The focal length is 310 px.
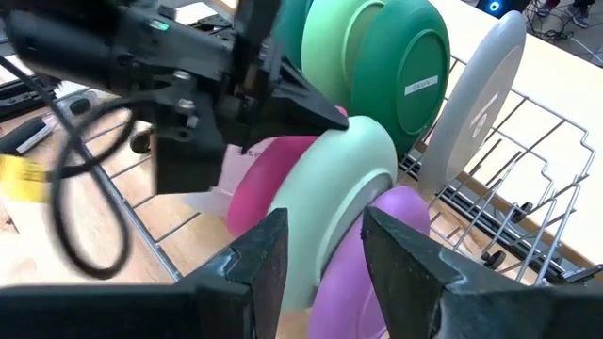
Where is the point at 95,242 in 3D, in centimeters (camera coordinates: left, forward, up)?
(29.0, 42.5, -10.5)

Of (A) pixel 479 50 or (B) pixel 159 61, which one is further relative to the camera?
(A) pixel 479 50

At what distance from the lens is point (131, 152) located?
51.6 cm

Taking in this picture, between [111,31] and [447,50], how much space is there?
0.44 m

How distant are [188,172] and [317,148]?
0.09 metres

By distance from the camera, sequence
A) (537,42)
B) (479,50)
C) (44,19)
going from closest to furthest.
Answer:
(44,19) < (479,50) < (537,42)

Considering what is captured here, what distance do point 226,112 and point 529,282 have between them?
50.9 cm

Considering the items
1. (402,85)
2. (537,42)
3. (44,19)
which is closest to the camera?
(44,19)

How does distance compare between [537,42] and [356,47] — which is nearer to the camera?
[356,47]

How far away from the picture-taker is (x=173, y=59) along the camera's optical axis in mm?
172

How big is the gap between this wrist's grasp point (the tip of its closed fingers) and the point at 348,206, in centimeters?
10.8

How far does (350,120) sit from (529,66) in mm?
862

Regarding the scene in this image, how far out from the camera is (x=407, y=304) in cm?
7.5

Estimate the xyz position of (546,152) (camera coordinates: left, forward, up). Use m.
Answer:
(-0.504, 0.621, 0.032)

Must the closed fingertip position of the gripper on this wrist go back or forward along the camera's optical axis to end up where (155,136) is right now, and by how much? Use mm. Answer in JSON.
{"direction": "forward", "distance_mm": 39}

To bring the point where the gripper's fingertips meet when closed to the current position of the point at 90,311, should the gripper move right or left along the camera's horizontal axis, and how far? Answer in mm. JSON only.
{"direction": "left", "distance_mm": 34}

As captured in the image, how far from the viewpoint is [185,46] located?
178 millimetres

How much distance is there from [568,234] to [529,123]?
0.866ft

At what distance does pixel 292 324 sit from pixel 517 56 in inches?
17.00

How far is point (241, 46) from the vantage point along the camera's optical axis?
17.6 cm

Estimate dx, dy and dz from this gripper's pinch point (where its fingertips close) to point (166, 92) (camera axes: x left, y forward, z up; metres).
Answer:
(0.077, 0.041, 0.056)

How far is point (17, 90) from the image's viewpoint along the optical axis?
55.2 cm

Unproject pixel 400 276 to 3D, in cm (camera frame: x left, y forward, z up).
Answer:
(-2.5, 7.7, -2.8)

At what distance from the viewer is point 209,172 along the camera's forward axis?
0.563 ft

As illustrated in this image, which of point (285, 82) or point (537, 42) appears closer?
point (285, 82)

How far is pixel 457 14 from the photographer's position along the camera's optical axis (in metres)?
0.96

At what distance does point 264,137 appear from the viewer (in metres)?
0.23
